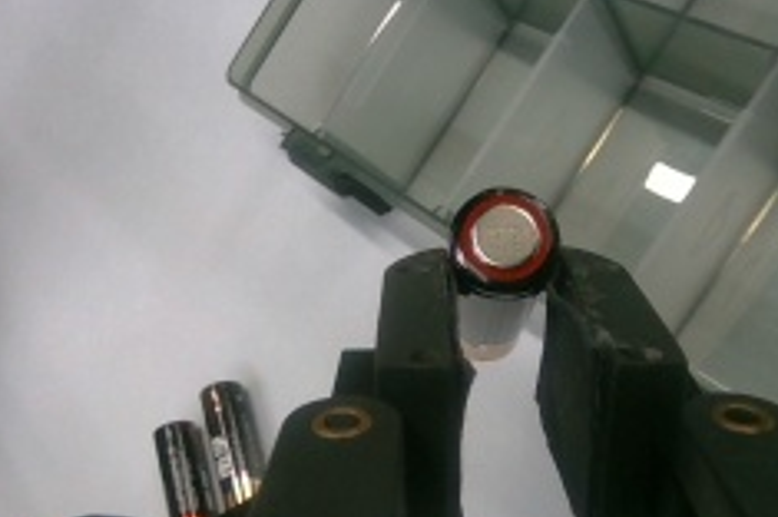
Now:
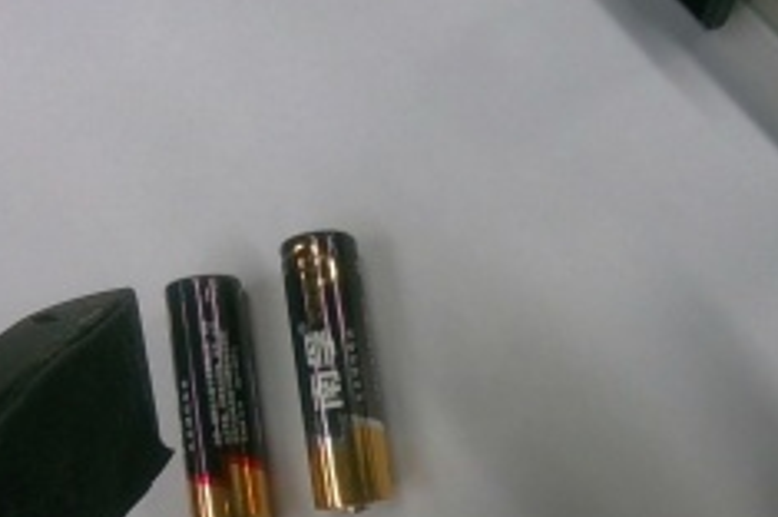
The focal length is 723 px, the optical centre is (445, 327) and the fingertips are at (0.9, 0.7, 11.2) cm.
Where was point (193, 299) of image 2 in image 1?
[165, 437]
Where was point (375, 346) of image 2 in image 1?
[258, 439]
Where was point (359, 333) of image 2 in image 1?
[241, 433]
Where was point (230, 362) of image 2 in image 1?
[186, 467]
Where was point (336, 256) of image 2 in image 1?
[225, 394]
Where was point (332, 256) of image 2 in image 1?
[222, 394]
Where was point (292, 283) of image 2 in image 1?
[207, 414]
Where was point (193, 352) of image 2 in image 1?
[166, 465]
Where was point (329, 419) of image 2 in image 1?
[223, 484]
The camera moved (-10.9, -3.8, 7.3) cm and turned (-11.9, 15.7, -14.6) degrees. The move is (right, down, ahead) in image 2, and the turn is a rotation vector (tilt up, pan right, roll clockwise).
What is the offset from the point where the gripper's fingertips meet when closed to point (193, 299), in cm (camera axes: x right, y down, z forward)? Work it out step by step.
In image 1: (165, 437)
Lens distortion: small
Without the rotation = (165, 437) rotated by (11.9, -15.7, 14.6) degrees = (-98, 178)
Parallax in x = -98 - 193 = -291 px
Pixels from centre = -98 - 445 = -543 px
Depth = (focal length × move right - pixels from centre × move ahead) / parallax = (723 × (-10.9) - (-543) × 7.3) / (-291) = (-7880.7 - (-3963.9)) / (-291) = -3916.8 / (-291) = 13.5 cm
Right of the camera = (x - centre x) × depth / focal length = (193 - 445) × 13.5 / 723 = -4.7 cm
Down from the camera = (y - centre y) × depth / focal length = (299 - 327) × 13.5 / 723 = -0.5 cm
From the fingertips = (right, down, depth) - fingertips = (-4.7, -0.5, 13.5) - (0.9, 0.7, 11.2) = (-5.6, -1.2, 2.3) cm
Would the fingertips close on that exact spot? no
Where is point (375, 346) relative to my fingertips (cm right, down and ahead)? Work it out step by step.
In image 1: (258, 439)
Lens distortion: small
Without the rotation = (258, 439) rotated by (11.9, -15.7, 14.6) degrees = (21, 209)
Parallax in x = 21 - 375 = -354 px
Pixels from centre = 21 - 445 = -424 px
Depth = (focal length × move right - pixels from centre × move ahead) / parallax = (723 × (-10.9) - (-424) × 7.3) / (-354) = (-7880.7 - (-3095.2)) / (-354) = -4785.5 / (-354) = 13.5 cm
Right of the camera = (x - centre x) × depth / focal length = (375 - 445) × 13.5 / 723 = -1.3 cm
Down from the camera = (y - centre y) × depth / focal length = (346 - 327) × 13.5 / 723 = 0.4 cm
From the fingertips = (right, down, depth) - fingertips = (-1.3, 0.4, 13.5) - (0.9, 0.7, 11.2) = (-2.2, -0.3, 2.3) cm
Would the fingertips close on that exact spot? no
